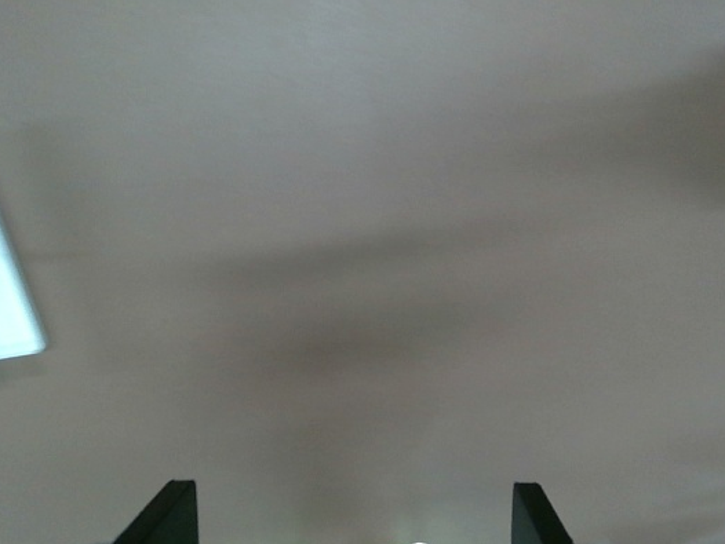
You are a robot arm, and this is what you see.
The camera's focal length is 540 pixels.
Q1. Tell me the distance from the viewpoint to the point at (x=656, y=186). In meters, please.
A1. About 0.544 m.

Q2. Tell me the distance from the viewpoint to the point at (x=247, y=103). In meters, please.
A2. About 0.509 m.

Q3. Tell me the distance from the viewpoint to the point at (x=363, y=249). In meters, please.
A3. About 0.553 m.

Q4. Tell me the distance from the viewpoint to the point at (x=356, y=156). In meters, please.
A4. About 0.525 m.

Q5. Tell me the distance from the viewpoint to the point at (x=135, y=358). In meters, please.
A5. About 0.577 m.

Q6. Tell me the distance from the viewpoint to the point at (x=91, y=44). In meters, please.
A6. About 0.490 m.

